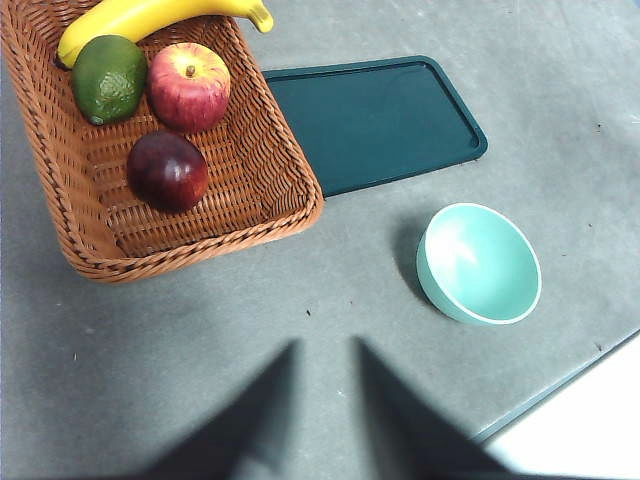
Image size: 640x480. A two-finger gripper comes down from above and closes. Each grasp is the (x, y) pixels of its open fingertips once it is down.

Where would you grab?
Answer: [[476, 300], [485, 348]]

